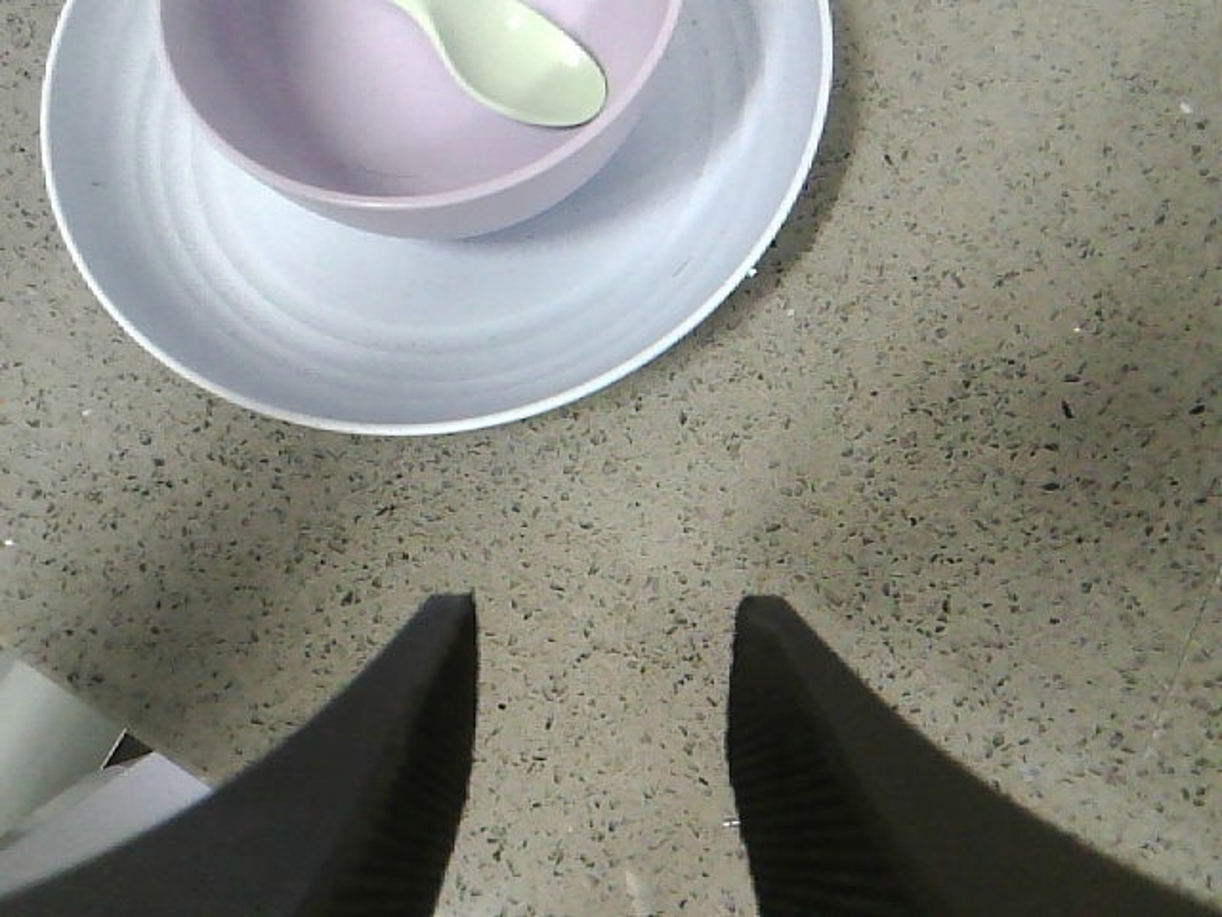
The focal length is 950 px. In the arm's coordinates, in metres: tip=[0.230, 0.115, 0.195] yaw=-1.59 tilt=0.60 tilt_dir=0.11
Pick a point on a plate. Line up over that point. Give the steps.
Plate: at (319, 323)
Spot straight below the gripper: (643, 661)
Error right in the picture ≈ -0.090 m
Error up in the picture ≈ 0.090 m
Picture right, in the arm's axes = (cos(yaw), sin(yaw)) = (cos(-1.59), sin(-1.59)) = (-0.019, -1.000)
Picture up, in the arm's axes = (-sin(yaw), cos(yaw)) = (1.000, -0.019)
Move = error right × picture right + error up × picture up = -0.090 × (-0.019, -1.000) + 0.090 × (1.000, -0.019) = (0.092, 0.088) m
New position = tip + move = (0.230, 0.115) + (0.092, 0.088) = (0.322, 0.203) m
Distance to move = √(0.092² + 0.088²) = 0.127 m
Lined up before moving (within 0.02 m)? 0.127 ≥ 0.02, so no
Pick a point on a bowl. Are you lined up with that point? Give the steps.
Bowl: at (329, 96)
Spot straight below the gripper: (643, 661)
Error right in the picture ≈ -0.093 m
Error up in the picture ≈ 0.160 m
Picture right, in the arm's axes = (cos(yaw), sin(yaw)) = (cos(-1.59), sin(-1.59)) = (-0.019, -1.000)
Picture up, in the arm's axes = (-sin(yaw), cos(yaw)) = (1.000, -0.019)
Move = error right × picture right + error up × picture up = -0.093 × (-0.019, -1.000) + 0.160 × (1.000, -0.019) = (0.162, 0.090) m
New position = tip + move = (0.230, 0.115) + (0.162, 0.090) = (0.392, 0.205) m
Distance to move = √(0.162² + 0.090²) = 0.185 m
Lined up (within 0.02 m)? 0.185 ≥ 0.02, so no
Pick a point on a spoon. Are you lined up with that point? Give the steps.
Spoon: at (516, 62)
Spot straight below the gripper: (643, 661)
Error right in the picture ≈ -0.038 m
Error up in the picture ≈ 0.169 m
Picture right, in the arm's axes = (cos(yaw), sin(yaw)) = (cos(-1.59), sin(-1.59)) = (-0.019, -1.000)
Picture up, in the arm's axes = (-sin(yaw), cos(yaw)) = (1.000, -0.019)
Move = error right × picture right + error up × picture up = -0.038 × (-0.019, -1.000) + 0.169 × (1.000, -0.019) = (0.170, 0.035) m
New position = tip + move = (0.230, 0.115) + (0.170, 0.035) = (0.400, 0.150) m
Distance to move = √(0.170² + 0.035²) = 0.174 m
Lined up (within 0.02 m)? 0.174 ≥ 0.02, so no
